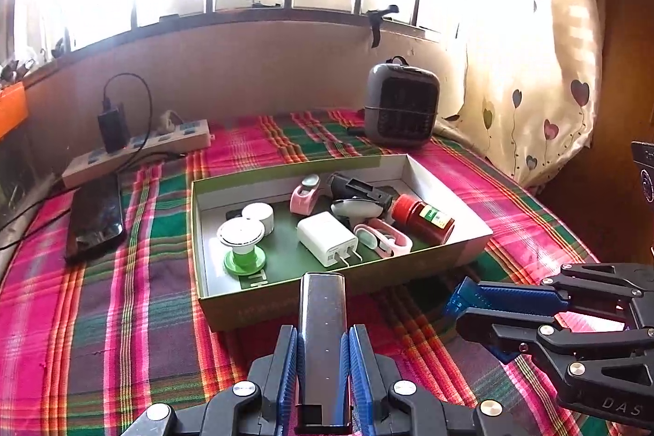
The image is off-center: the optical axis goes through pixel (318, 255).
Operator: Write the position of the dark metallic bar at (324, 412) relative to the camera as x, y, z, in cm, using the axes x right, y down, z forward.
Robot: (0.2, 5.7, 9.6)
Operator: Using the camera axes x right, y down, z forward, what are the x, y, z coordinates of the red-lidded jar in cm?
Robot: (8.8, -3.7, 24.2)
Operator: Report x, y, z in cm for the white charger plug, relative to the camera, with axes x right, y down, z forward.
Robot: (0.1, -2.1, 22.2)
